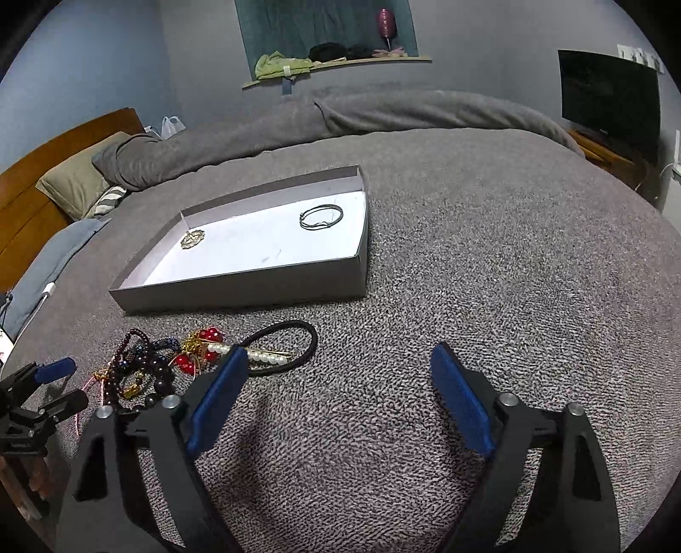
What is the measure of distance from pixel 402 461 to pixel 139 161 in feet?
4.222

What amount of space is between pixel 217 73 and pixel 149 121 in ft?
2.458

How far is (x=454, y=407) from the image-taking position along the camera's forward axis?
83mm

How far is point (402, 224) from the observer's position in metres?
0.246

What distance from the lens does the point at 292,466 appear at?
100 mm

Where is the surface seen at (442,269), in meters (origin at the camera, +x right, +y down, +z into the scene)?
(0.080, -0.008, 0.188)

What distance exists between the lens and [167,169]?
773 millimetres

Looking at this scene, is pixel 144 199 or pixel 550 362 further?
pixel 144 199

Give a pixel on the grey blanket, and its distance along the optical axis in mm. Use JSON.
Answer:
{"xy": [489, 277], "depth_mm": 171}

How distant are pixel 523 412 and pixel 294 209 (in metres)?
0.314

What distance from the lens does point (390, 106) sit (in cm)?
59.6

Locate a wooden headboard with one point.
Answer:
(37, 169)

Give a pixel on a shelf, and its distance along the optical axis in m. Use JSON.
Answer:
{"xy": [336, 64], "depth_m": 1.629}

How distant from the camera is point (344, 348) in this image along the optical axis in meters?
0.151

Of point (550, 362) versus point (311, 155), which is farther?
point (311, 155)

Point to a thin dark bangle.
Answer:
[322,217]

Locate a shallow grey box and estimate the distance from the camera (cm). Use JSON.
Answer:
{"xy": [256, 289], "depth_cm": 18.7}

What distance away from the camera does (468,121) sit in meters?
0.560

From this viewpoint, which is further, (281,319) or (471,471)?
(281,319)

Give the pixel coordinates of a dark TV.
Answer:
[608, 98]

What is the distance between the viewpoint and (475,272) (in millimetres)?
177

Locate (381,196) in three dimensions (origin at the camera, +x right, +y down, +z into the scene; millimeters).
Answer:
(53, -101, 306)

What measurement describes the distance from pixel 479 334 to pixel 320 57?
2.428 metres
